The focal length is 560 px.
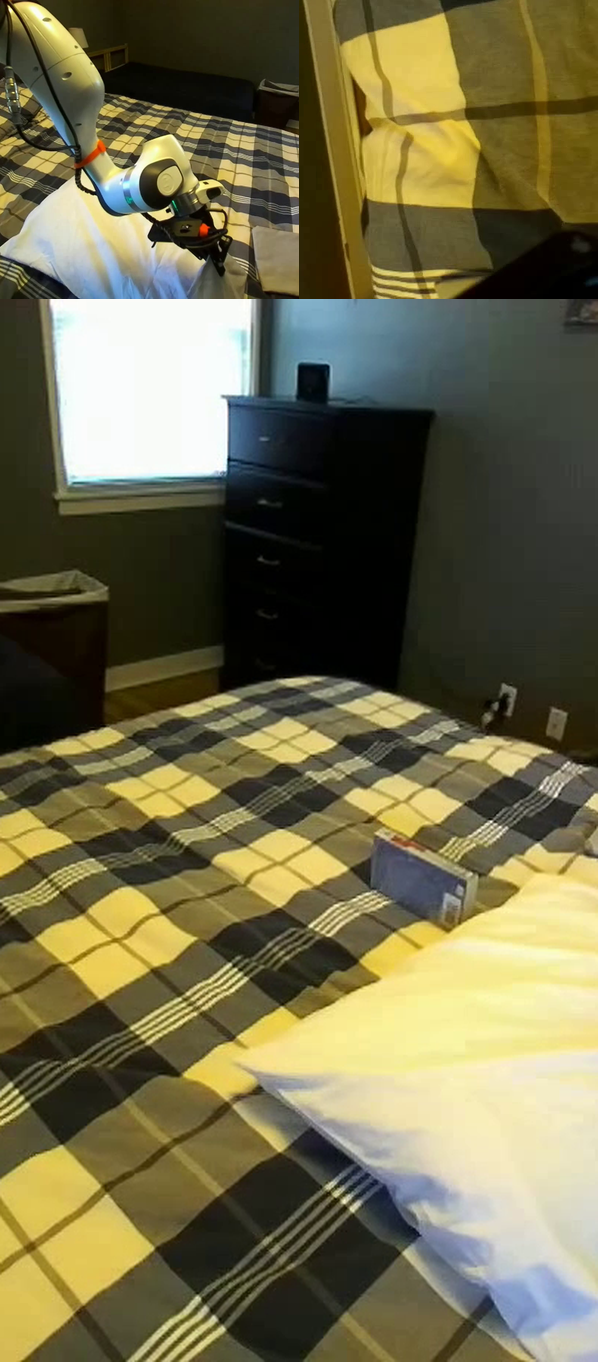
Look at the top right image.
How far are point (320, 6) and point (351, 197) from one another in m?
0.566

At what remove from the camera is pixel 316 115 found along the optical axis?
5.685ft

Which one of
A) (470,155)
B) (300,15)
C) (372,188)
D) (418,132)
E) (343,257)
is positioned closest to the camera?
(470,155)

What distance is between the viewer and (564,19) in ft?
1.143

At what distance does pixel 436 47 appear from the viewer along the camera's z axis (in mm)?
430

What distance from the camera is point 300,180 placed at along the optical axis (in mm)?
1713

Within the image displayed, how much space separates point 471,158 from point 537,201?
0.070 meters

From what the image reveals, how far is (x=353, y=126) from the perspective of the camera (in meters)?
1.782

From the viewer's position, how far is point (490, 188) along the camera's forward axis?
16.44 inches

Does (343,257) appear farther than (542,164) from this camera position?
Yes

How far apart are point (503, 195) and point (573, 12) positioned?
14.1cm

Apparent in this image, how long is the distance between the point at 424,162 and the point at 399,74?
0.072m

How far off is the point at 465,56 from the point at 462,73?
0.042 ft

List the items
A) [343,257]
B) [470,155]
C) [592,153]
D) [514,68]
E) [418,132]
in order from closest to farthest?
1. [592,153]
2. [514,68]
3. [470,155]
4. [418,132]
5. [343,257]

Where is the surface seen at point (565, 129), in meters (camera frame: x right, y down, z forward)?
(0.077, -0.014, 0.367)

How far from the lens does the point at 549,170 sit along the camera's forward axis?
14.86 inches

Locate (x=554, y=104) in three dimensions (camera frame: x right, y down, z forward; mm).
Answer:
(70, -30, 370)

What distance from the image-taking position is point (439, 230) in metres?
0.460

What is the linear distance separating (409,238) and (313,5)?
132.4 cm

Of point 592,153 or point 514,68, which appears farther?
point 514,68

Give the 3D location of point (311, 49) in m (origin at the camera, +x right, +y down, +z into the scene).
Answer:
(-0.372, -0.281, 1.695)

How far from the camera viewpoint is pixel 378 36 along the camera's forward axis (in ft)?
1.552

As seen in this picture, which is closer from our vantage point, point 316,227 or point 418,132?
point 418,132
